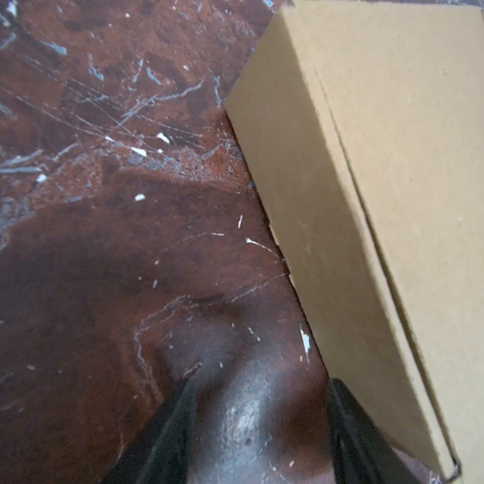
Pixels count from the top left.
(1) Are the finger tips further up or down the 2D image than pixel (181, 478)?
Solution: up
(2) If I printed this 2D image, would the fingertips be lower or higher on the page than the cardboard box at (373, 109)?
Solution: lower
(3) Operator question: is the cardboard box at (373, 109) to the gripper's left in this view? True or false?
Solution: false
